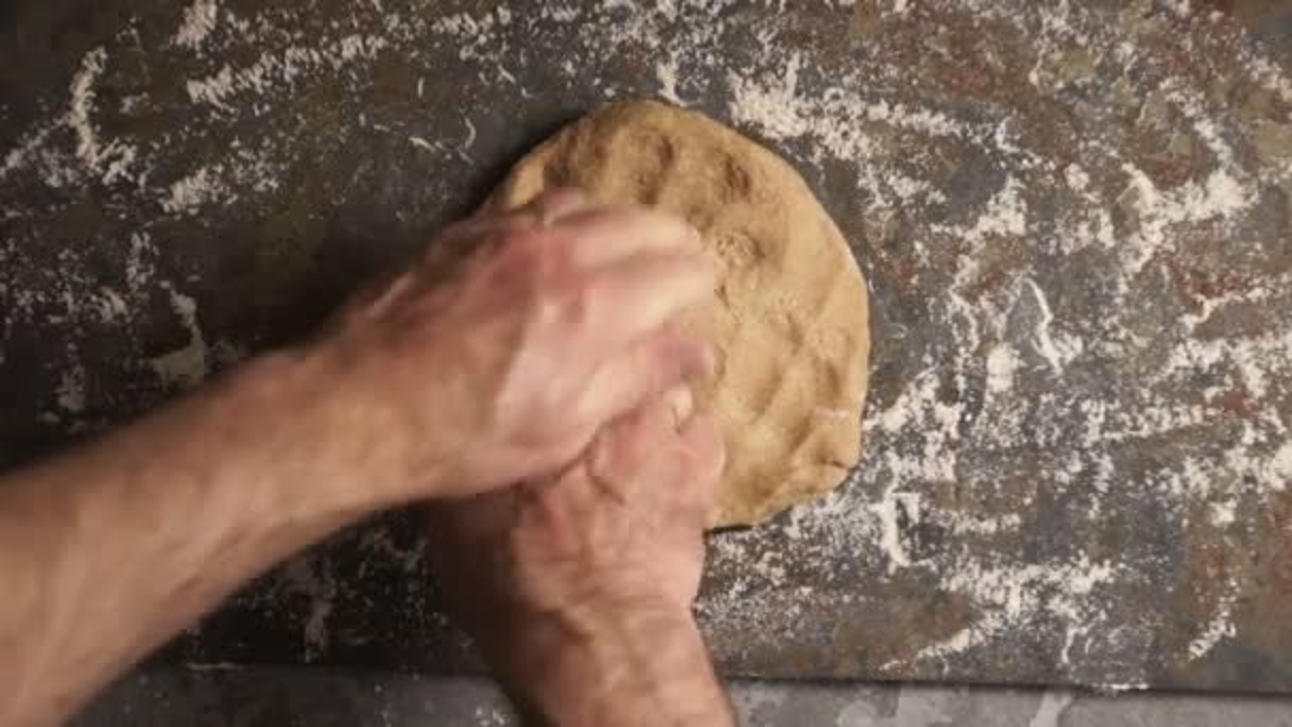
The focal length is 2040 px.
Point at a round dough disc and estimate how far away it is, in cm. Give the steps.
Position in the image: (757, 292)
Edge pixels: (630, 105), (842, 479)
Span in the image = sqrt((842 - 630)**2 + (479 - 105)**2) = 430 px
Real span ~ 22.0 cm
Depth = focal length * real span / span in the image = 2040 * 22.0 / 430 = 104.4 cm
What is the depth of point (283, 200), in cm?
109.9
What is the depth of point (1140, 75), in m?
1.098
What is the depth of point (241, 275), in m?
1.096
